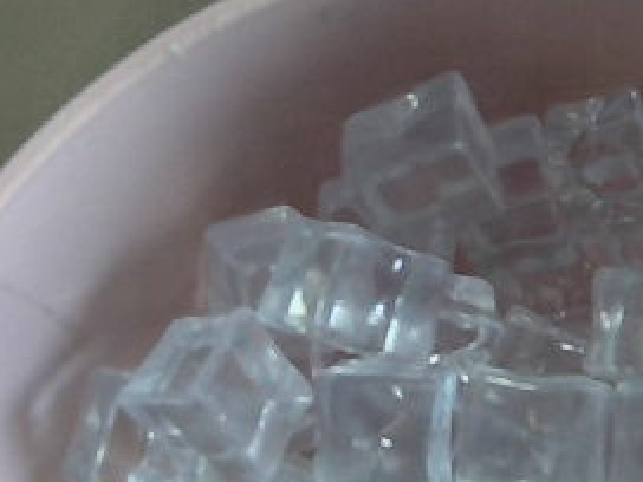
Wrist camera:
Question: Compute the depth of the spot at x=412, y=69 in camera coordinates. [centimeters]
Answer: 19.3 cm

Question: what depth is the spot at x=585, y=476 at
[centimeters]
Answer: 18.5 cm

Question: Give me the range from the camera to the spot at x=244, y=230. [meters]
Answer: 0.210 m

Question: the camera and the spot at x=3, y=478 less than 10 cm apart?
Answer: no

